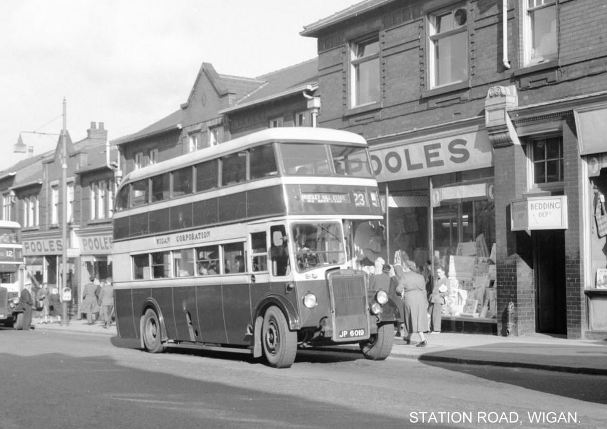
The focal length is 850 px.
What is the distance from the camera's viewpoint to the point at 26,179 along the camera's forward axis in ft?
167

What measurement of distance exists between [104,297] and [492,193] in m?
16.4

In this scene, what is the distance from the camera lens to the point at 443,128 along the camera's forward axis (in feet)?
66.8

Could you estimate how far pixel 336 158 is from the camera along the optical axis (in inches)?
587

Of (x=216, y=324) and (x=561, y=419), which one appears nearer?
(x=561, y=419)

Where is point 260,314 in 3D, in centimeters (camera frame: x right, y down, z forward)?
(-75, 175, 1484)

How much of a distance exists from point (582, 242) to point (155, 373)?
354 inches

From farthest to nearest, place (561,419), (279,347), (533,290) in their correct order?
(533,290) > (279,347) > (561,419)

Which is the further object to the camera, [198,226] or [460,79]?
[460,79]

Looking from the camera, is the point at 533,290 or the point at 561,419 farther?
the point at 533,290

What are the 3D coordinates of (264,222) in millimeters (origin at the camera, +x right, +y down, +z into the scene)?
(-681, 137, 14610)

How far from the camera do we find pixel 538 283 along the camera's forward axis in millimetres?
18762

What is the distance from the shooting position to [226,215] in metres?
15.6

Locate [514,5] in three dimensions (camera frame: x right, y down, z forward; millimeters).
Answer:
(4663, -4629, 18715)

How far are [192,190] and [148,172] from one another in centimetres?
212

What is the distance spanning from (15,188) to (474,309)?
36912 millimetres

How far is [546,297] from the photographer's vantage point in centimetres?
1886

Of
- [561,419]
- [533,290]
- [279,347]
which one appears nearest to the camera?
[561,419]

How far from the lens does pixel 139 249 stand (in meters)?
18.8

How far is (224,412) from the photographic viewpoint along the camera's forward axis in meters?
9.47

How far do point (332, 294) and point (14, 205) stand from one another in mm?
41156

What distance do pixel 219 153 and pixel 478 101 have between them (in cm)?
693

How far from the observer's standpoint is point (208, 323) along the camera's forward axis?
16.5 meters
